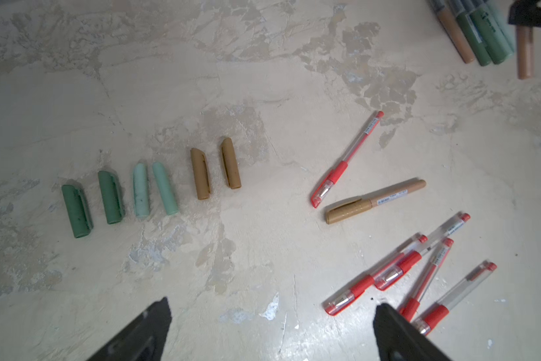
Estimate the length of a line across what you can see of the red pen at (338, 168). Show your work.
Physical size ≈ 15.0 cm
Edges: (312, 204), (381, 111)
Size in pixels = √((381 - 312)² + (204 - 111)²) = 116 px
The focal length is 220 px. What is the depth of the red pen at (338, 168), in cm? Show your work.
Distance from the camera = focal length · physical size / size in pixels = 220 · 15.0 / 116 = 28.4 cm
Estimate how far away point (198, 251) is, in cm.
25.7
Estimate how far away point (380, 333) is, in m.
0.091
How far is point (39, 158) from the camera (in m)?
0.259
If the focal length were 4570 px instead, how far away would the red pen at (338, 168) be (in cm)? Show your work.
Distance from the camera = focal length · physical size / size in pixels = 4570 · 15.0 / 116 = 590.9 cm
